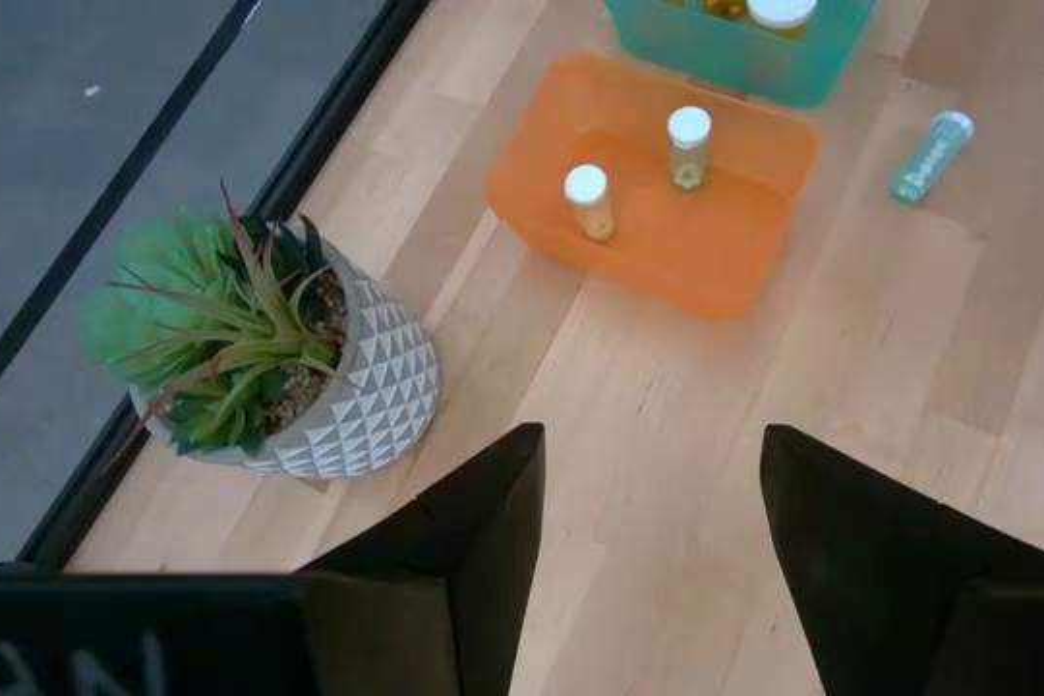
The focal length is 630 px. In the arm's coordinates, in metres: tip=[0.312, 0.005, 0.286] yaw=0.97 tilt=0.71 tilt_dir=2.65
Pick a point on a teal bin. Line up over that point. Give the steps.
Teal bin: pixel (780, 68)
Spot straight below the gripper: (656, 552)
Gap right in the image: about 0.095 m
Gap up in the image: about 0.317 m
Image right, in the arm's axes = (cos(yaw), sin(yaw)) = (cos(0.97), sin(0.97)) = (0.565, 0.825)
Image up, in the arm's axes = (-sin(yaw), cos(yaw)) = (-0.825, 0.565)
Move = gap right * image right + gap up * image up = 0.095 * (0.565, 0.825) + 0.317 * (-0.825, 0.565) = (-0.208, 0.257) m
New position = tip + move = (0.312, 0.005) + (-0.208, 0.257) = (0.104, 0.262) m
Distance to move = sqrt((-0.208)^2 + 0.257^2) = 0.331 m
Lined up to begin with (within 0.02 m)? 0.331 >= 0.02, so no
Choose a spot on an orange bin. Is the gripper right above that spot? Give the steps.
Orange bin: pixel (691, 250)
Spot straight below the gripper: (656, 552)
Gap right in the image: about 0.030 m
Gap up in the image: about 0.202 m
Image right, in the arm's axes = (cos(yaw), sin(yaw)) = (cos(0.97), sin(0.97)) = (0.565, 0.825)
Image up, in the arm's axes = (-sin(yaw), cos(yaw)) = (-0.825, 0.565)
Move = gap right * image right + gap up * image up = 0.030 * (0.565, 0.825) + 0.202 * (-0.825, 0.565) = (-0.150, 0.139) m
New position = tip + move = (0.312, 0.005) + (-0.150, 0.139) = (0.162, 0.144) m
Distance to move = sqrt((-0.150)^2 + 0.139^2) = 0.205 m
Lined up (within 0.02 m)? 0.205 >= 0.02, so no
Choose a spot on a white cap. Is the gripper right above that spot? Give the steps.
White cap: pixel (691, 118)
Spot straight below the gripper: (656, 552)
Gap right in the image: about 0.030 m
Gap up in the image: about 0.259 m
Image right, in the arm's axes = (cos(yaw), sin(yaw)) = (cos(0.97), sin(0.97)) = (0.565, 0.825)
Image up, in the arm's axes = (-sin(yaw), cos(yaw)) = (-0.825, 0.565)
Move = gap right * image right + gap up * image up = 0.030 * (0.565, 0.825) + 0.259 * (-0.825, 0.565) = (-0.197, 0.171) m
New position = tip + move = (0.312, 0.005) + (-0.197, 0.171) = (0.115, 0.176) m
Distance to move = sqrt((-0.197)^2 + 0.171^2) = 0.261 m
Lined up (within 0.02 m)? 0.261 >= 0.02, so no
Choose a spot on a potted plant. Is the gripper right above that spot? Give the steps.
Potted plant: pixel (273, 360)
Spot straight below the gripper: (656, 552)
Gap right in the image: about -0.177 m
Gap up in the image: about 0.079 m
Image right, in the arm's axes = (cos(yaw), sin(yaw)) = (cos(0.97), sin(0.97)) = (0.565, 0.825)
Image up, in the arm's axes = (-sin(yaw), cos(yaw)) = (-0.825, 0.565)
Move = gap right * image right + gap up * image up = -0.177 * (0.565, 0.825) + 0.079 * (-0.825, 0.565) = (-0.165, -0.101) m
New position = tip + move = (0.312, 0.005) + (-0.165, -0.101) = (0.147, -0.096) m
Distance to move = sqrt((-0.165)^2 + (-0.101)^2) = 0.193 m
Lined up (within 0.02 m)? 0.193 >= 0.02, so no
